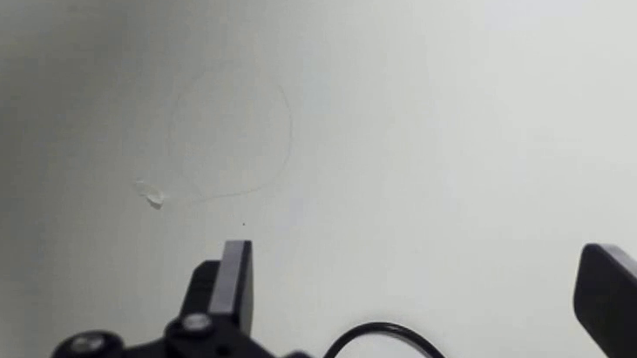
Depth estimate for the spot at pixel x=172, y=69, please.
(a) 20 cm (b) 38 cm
b
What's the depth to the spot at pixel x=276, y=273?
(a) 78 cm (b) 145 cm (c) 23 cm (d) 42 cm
d
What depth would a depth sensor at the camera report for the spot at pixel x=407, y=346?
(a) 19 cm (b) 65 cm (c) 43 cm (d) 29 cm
c
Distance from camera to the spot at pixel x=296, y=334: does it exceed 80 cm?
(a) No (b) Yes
a
